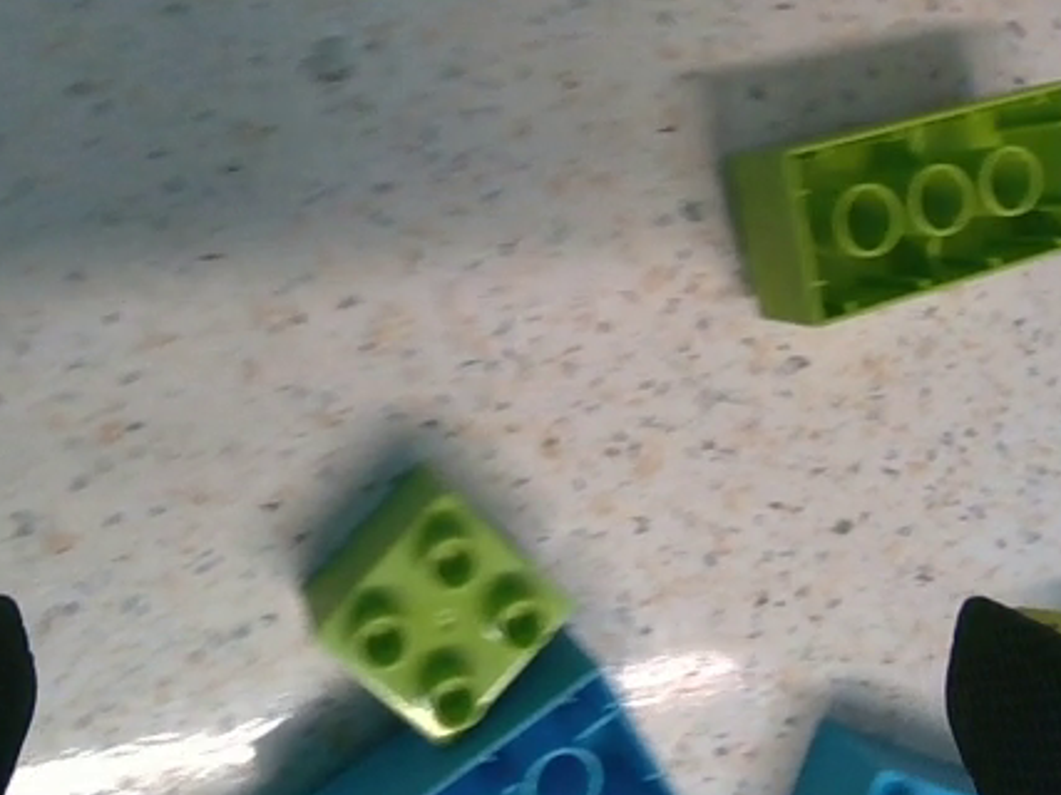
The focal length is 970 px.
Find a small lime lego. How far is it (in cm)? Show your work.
Pixel: (436, 599)
Opposite edges: (350, 535), (513, 681)
Apparent size = √((513 − 350)² + (681 − 535)²) = 219 px
True size ≈ 3.6 cm
Depth = focal length × true size ÷ apparent size = 970 × 3.6 ÷ 219 = 15.9 cm
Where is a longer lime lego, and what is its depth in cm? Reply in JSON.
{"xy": [913, 202], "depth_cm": 17.2}
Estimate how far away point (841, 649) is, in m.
0.202
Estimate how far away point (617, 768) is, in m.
0.168
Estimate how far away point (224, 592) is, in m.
0.166
